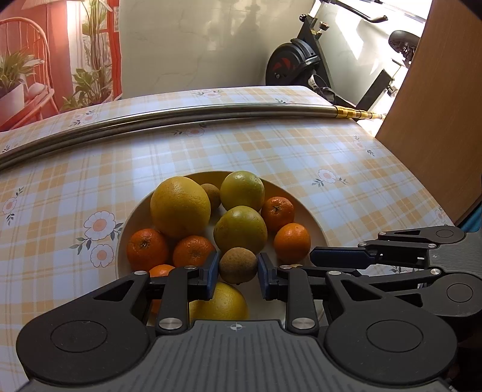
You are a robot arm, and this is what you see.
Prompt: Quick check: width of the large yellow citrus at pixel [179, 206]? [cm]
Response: 5.3 cm

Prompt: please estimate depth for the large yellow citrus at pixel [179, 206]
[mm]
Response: 179 mm

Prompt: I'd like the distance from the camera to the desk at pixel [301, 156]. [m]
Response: 0.337 m

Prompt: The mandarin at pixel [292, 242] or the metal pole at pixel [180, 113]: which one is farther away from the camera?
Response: the metal pole

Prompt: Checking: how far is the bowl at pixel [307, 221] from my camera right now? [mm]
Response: 225 mm

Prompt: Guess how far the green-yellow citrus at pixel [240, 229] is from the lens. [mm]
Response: 182 mm

